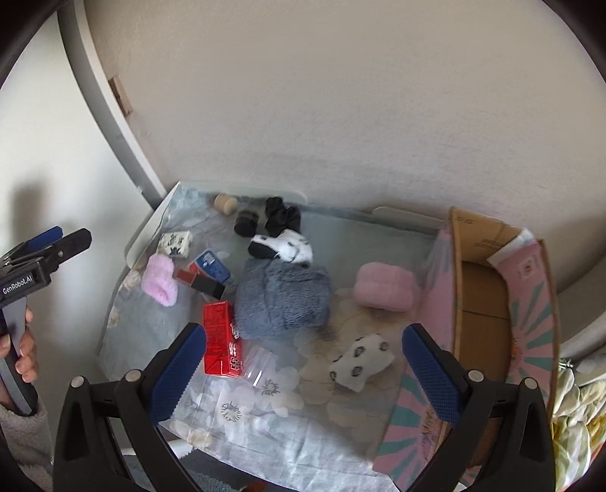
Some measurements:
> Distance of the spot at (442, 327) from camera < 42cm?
yes
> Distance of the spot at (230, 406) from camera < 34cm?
yes
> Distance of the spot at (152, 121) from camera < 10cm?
no
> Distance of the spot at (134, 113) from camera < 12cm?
no
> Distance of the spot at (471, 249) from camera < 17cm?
no
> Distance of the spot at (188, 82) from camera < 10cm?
no
